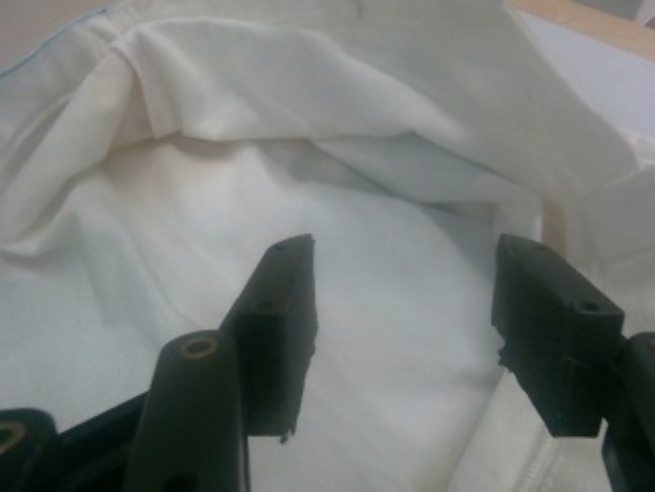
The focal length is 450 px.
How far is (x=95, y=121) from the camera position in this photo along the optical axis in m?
0.217

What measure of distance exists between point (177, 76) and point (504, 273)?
20.4 centimetres

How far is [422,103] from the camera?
0.182 metres

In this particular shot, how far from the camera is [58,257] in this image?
20.9 cm

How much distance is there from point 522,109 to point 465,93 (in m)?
0.024

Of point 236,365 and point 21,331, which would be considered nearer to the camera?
point 236,365

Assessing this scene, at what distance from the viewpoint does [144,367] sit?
0.592 feet

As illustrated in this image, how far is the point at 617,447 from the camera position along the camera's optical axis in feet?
0.205

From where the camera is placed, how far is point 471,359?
0.569 ft

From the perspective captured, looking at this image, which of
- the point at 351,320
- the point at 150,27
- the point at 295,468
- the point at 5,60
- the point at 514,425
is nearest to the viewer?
the point at 514,425

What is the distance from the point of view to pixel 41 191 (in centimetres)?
20.5

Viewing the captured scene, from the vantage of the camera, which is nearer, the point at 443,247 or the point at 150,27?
the point at 443,247

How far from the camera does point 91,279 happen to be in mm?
199

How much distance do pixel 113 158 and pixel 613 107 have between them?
31.1cm

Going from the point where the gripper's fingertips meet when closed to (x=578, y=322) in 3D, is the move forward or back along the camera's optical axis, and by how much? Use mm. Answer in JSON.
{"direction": "back", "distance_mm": 44}

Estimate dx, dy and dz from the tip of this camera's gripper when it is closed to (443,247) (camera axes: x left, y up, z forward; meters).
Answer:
(-0.034, 0.006, 0.087)

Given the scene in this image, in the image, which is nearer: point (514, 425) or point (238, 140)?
point (514, 425)

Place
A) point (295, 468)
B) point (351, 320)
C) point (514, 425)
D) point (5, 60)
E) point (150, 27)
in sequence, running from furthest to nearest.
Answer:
point (5, 60), point (150, 27), point (351, 320), point (295, 468), point (514, 425)

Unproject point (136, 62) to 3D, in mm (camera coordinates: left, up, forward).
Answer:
(92, 89, 223)

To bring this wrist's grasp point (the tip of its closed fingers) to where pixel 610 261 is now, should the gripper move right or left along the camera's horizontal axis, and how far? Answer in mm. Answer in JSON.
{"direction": "right", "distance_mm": 74}

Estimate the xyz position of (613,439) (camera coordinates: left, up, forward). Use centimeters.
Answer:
(-4.4, -3.0, 6.4)

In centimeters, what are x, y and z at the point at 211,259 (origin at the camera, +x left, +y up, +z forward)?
(5.3, -0.6, 21.3)

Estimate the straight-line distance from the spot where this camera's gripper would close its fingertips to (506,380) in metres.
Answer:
0.062

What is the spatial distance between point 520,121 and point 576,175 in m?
0.031

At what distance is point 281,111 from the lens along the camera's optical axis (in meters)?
0.229

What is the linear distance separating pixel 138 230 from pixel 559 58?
0.313 metres

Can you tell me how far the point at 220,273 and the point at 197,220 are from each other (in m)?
0.037
